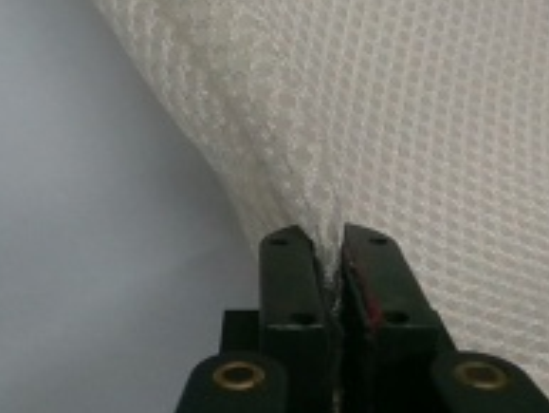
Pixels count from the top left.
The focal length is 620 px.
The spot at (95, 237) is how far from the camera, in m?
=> Around 0.14 metres.
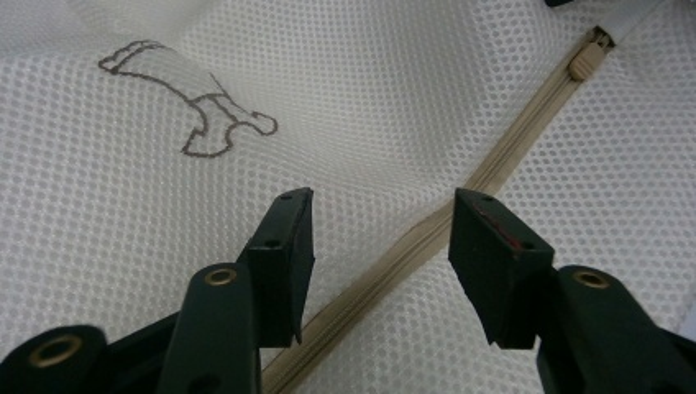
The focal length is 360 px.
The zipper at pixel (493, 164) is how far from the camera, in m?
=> Around 0.18 metres.
